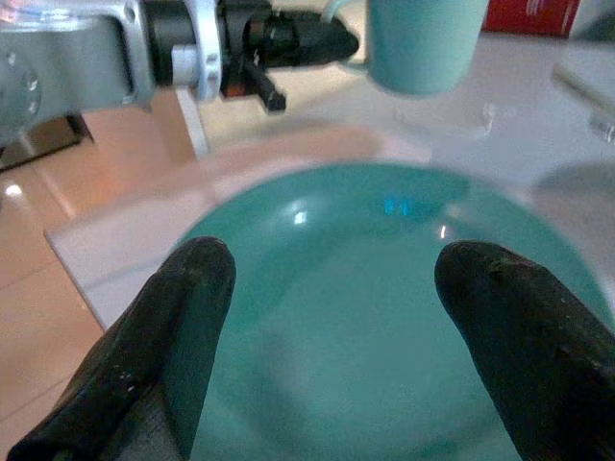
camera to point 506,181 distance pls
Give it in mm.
294
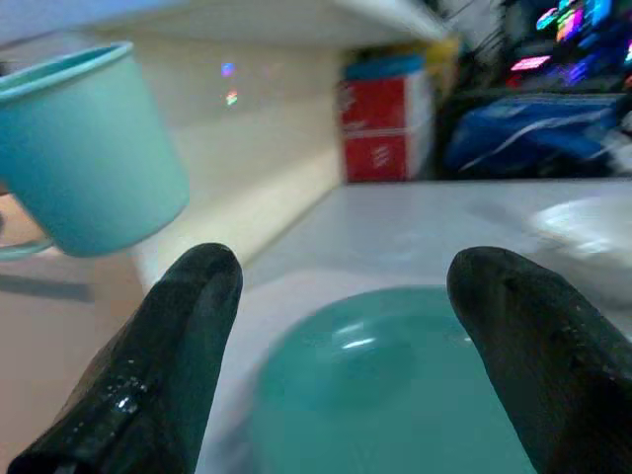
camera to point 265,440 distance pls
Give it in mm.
209
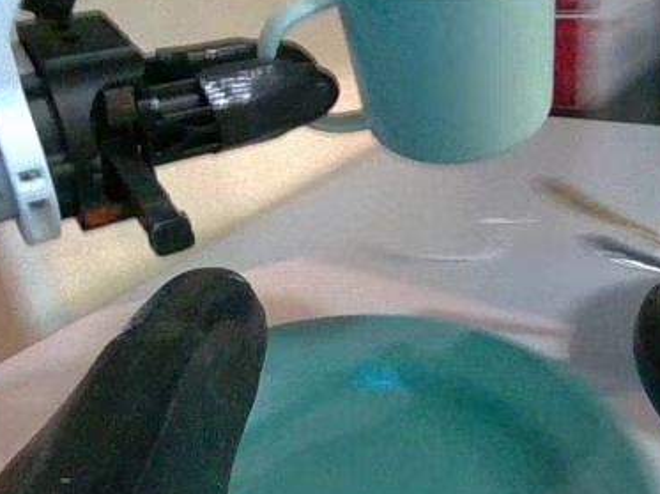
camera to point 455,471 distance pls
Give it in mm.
270
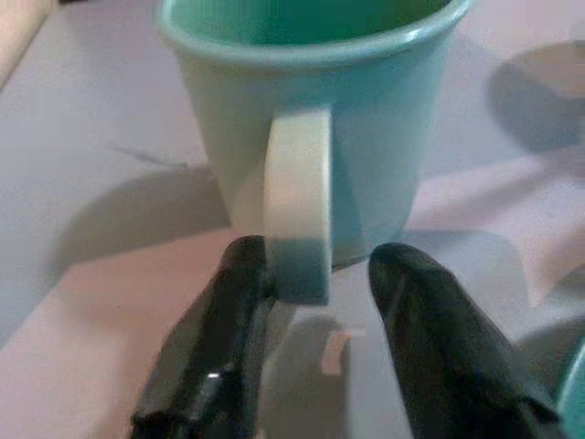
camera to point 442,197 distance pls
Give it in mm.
150
